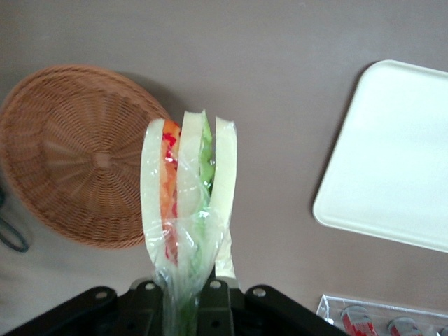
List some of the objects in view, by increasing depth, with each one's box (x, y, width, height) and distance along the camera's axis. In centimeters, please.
1. white rectangular tray: [313, 60, 135, 192]; 42.9 cm
2. brown wicker basket: [0, 65, 169, 183]; 43.8 cm
3. red soda can: [341, 306, 38, 30]; 52.5 cm

